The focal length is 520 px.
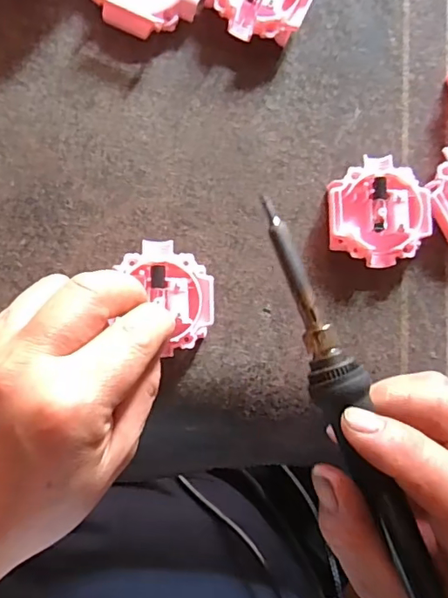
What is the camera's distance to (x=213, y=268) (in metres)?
0.272

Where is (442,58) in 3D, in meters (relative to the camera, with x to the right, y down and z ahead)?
(0.119, -0.131, 0.300)

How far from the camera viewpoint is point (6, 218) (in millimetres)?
260

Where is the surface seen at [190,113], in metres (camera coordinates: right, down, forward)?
(-0.018, -0.096, 0.277)

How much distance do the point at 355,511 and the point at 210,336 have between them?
0.112 metres

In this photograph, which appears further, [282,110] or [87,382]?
[282,110]

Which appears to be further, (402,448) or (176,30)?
(176,30)

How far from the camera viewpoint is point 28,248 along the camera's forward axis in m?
0.261

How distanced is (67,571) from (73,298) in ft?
0.644

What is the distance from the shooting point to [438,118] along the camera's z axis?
29.7cm

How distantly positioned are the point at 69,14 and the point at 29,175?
0.281 ft

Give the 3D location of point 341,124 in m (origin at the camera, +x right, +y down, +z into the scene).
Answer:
(0.062, -0.093, 0.289)

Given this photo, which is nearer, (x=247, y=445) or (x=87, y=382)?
(x=87, y=382)

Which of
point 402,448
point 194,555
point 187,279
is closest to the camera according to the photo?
point 402,448

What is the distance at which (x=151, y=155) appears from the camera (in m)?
0.273

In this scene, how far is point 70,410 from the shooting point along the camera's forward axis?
18.0cm

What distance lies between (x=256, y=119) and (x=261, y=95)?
0.013 m

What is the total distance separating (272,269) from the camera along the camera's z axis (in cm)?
27.6

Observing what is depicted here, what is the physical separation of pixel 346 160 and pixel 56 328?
180 mm

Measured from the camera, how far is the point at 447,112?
0.298 meters

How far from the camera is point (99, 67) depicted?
0.895ft

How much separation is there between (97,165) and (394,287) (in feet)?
0.550

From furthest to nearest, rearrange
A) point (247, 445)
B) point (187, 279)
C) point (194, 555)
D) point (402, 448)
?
point (194, 555), point (247, 445), point (187, 279), point (402, 448)
